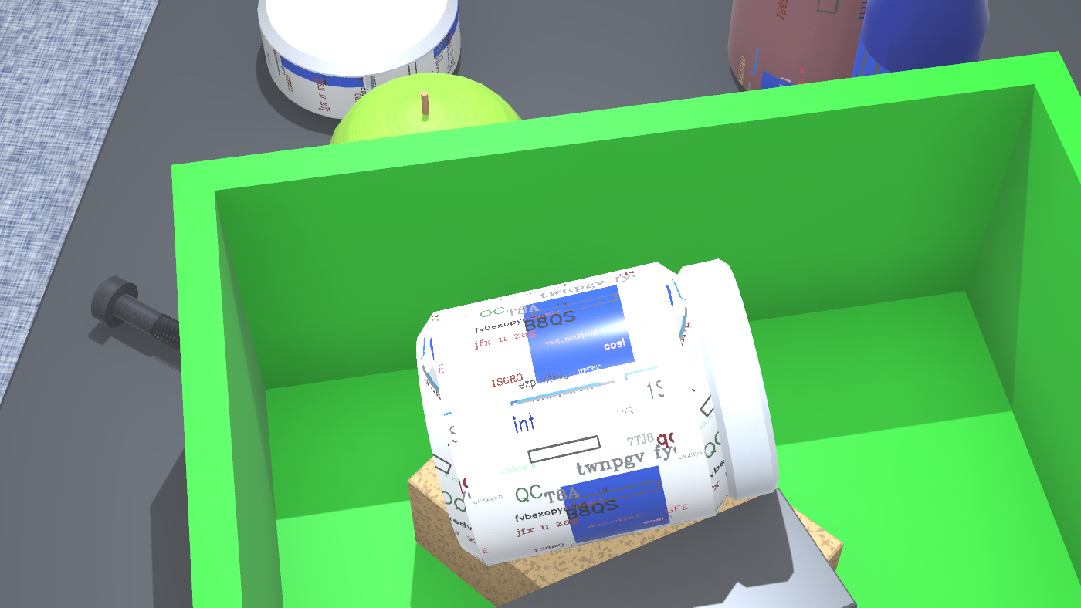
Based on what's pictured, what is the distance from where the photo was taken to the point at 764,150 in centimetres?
56.7

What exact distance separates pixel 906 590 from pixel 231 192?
0.875 ft

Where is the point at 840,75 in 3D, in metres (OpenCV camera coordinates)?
(0.122, -0.093, 0.686)

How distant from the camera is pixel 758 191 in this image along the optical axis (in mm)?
585

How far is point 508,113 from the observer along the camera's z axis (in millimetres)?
632

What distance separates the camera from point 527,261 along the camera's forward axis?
0.595 m

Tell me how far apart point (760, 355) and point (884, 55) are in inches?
4.76

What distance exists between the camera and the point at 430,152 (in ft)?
1.793

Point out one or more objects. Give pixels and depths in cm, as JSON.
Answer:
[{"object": "bolt", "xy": [127, 308], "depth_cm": 64.2}]

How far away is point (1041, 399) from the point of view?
59.5 centimetres

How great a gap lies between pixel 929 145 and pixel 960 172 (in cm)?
2.3

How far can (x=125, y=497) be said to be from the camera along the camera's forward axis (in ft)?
1.998

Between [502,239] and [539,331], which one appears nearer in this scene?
[539,331]

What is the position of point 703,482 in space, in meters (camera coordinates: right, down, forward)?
(0.046, 0.050, 0.470)

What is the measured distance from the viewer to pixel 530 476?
0.465 metres

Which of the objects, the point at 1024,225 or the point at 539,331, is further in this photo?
the point at 1024,225

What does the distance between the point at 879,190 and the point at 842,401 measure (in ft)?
0.274

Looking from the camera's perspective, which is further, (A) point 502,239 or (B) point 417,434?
(B) point 417,434
